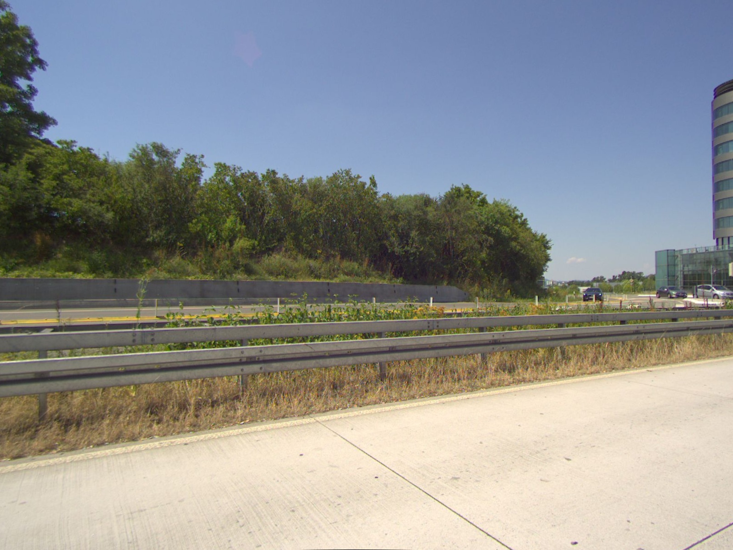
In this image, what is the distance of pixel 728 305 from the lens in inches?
465

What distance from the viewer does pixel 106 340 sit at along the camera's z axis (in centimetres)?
463

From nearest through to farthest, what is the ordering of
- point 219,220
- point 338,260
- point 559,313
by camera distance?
point 559,313 → point 219,220 → point 338,260

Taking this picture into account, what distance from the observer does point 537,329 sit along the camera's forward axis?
7803 millimetres

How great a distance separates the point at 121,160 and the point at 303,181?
34.0 ft

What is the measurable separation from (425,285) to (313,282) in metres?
9.47

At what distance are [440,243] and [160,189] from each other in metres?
20.8

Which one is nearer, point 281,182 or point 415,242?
point 281,182

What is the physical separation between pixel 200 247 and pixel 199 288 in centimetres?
240

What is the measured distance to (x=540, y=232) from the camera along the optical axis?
74608 millimetres

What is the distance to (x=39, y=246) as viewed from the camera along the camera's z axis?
17.9 meters

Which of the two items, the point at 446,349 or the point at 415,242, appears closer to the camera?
the point at 446,349

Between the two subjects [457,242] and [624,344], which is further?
[457,242]

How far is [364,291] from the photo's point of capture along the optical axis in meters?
25.8

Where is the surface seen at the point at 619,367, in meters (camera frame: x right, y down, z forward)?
(4.33, 1.53, 7.79)

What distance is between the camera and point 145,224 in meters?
21.3

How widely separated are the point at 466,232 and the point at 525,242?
49.2ft

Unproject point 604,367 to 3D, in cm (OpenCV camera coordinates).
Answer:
(412, 154, 788)

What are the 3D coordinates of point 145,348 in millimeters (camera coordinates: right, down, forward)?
(-2938, 932, 5955)

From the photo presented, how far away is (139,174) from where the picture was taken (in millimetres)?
24157

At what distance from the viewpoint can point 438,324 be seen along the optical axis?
22.8 ft

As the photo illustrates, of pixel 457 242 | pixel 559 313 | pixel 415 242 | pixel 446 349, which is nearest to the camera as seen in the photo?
pixel 446 349

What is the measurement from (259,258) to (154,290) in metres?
5.87
